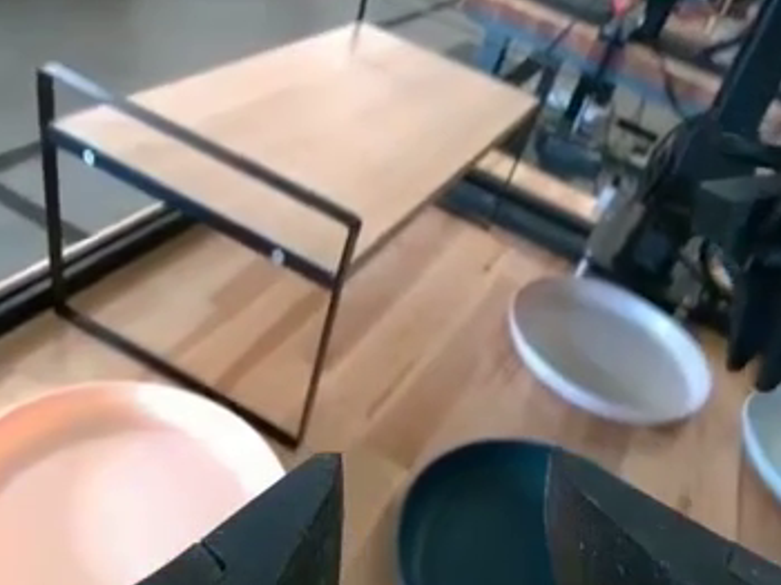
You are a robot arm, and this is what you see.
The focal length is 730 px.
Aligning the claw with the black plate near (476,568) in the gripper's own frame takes two inches to the right and eight inches down.
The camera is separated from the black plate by seventeen inches.
